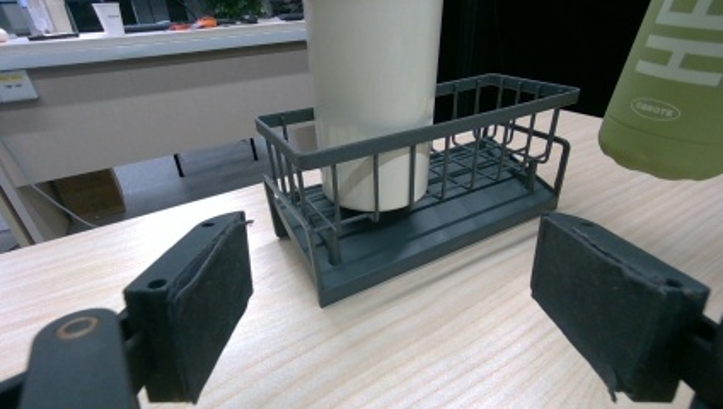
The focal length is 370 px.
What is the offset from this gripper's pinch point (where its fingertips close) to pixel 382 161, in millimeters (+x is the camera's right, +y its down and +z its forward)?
(4, -35, 117)

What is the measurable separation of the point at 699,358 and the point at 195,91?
1.498m

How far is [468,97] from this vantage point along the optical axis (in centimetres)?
149.0

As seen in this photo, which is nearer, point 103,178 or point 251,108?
point 251,108

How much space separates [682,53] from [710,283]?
154 millimetres

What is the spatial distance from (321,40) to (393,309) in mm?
166

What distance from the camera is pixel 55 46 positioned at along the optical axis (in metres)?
1.097

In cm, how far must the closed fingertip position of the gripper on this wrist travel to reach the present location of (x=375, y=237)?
15.7

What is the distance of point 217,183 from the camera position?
1886mm

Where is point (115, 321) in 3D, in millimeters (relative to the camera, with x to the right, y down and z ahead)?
(-40, 19, 60)

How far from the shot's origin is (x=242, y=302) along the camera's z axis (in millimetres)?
97

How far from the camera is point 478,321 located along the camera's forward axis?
224 millimetres

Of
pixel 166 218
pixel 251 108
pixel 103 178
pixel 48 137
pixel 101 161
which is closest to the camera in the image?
pixel 166 218

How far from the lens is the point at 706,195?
1.141 ft

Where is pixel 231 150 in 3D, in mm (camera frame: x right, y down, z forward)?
(-807, -335, 2289)

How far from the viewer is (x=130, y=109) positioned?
125.6 centimetres

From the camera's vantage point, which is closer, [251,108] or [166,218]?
[166,218]

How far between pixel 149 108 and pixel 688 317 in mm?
1499

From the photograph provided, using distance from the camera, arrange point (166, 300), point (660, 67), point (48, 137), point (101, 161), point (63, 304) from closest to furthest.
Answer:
point (166, 300) → point (660, 67) → point (63, 304) → point (48, 137) → point (101, 161)

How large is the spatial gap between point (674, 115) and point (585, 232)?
17.9 cm

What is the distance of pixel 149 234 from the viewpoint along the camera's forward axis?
331 millimetres

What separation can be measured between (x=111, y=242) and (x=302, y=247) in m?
0.189

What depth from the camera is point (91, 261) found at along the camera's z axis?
29.6 cm

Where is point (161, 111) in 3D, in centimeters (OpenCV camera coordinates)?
(-71.0, -33.1, 130.6)

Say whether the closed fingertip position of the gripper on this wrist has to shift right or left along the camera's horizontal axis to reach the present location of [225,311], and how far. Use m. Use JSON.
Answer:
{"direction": "left", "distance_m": 0.041}

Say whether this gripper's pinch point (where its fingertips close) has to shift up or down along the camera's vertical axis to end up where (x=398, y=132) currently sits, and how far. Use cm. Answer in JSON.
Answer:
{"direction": "up", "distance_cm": 5.1}

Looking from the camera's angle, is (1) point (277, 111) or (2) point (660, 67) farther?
(1) point (277, 111)
